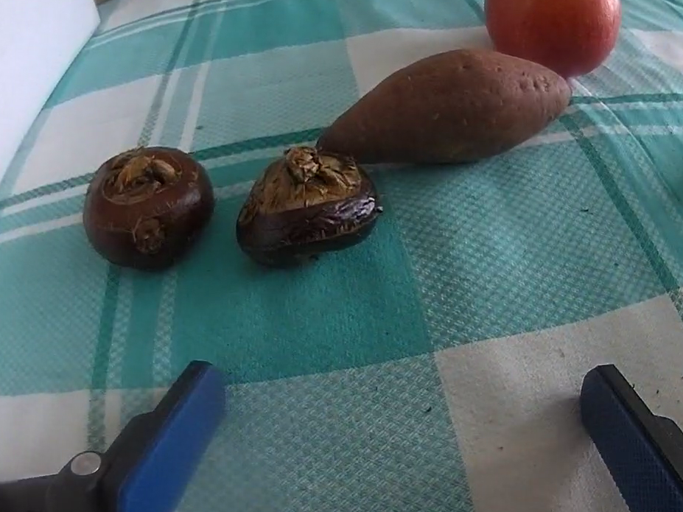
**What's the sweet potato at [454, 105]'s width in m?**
Somewhere near 0.04 m.

